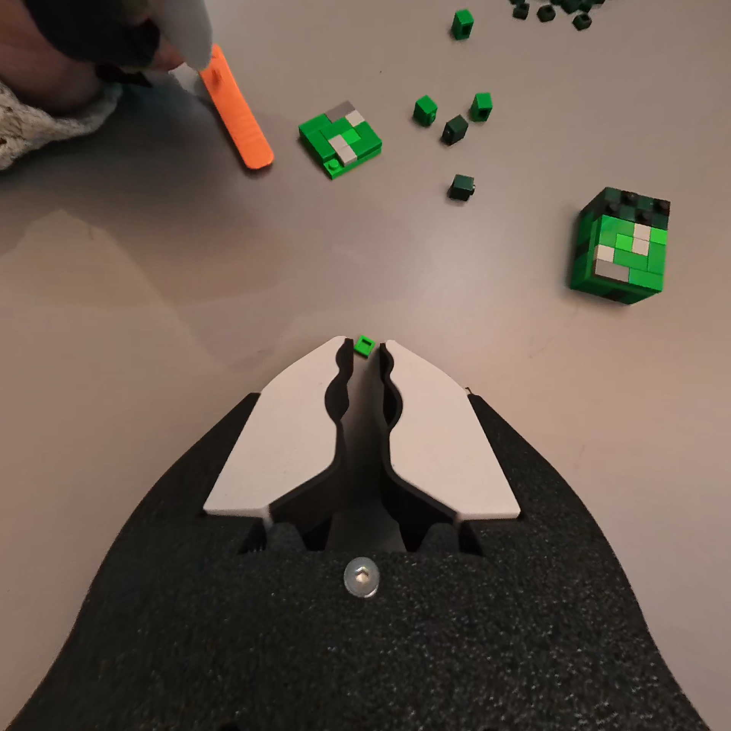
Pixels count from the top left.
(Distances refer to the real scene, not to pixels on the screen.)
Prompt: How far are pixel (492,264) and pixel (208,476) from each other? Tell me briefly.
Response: Estimated: 6.1 in.

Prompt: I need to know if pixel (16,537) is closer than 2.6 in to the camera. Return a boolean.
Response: false

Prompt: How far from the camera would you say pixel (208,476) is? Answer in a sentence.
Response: I'd say 2.7 in.

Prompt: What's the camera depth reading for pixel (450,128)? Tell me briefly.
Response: 6.4 in from the camera.

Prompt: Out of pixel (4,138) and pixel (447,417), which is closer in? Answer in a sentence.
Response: Pixel (447,417) is closer to the camera.

